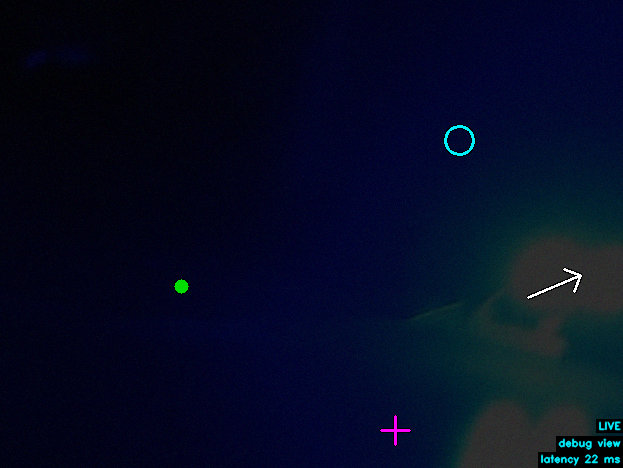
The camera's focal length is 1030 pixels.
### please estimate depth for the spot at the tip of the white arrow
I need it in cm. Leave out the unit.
189

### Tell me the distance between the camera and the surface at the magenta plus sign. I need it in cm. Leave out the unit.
123

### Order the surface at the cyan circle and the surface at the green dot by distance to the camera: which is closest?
surface at the green dot

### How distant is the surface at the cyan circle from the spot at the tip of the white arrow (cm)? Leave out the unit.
54

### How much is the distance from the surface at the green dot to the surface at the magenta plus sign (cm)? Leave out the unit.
49

